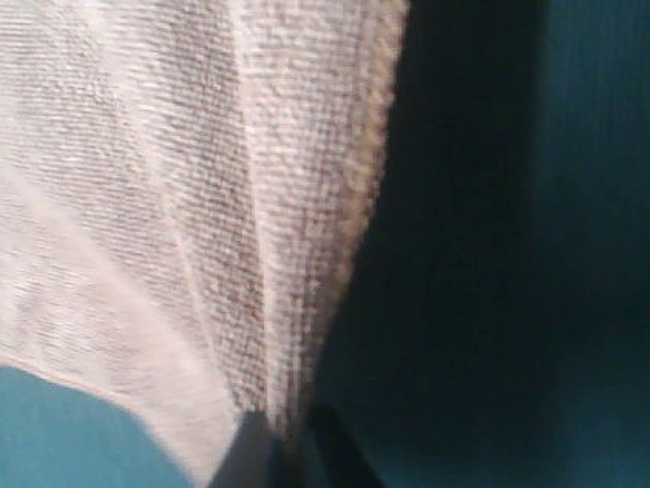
Operator: How far do you reckon point column 604, row 155 is from point column 467, row 23? [metres] A rough figure will do.
Robot: 0.03 m
Operator: Taking 0.07 m as the threshold, is point column 604, row 155 beyond it from the camera? True or false?
Robot: True
Operator: I'd like the distance from the camera to point column 568, row 93. [metres] A rough figure will do.
Robot: 0.11 m
Operator: Depth estimate for point column 635, row 240, please. [metres] A rough figure will do.
Robot: 0.12 m
Operator: Point column 467, row 23 — depth? [metres] A rough figure will do.
Robot: 0.12 m
Operator: Report the depth value at point column 553, row 141. [metres] A rough figure will do.
Robot: 0.12 m
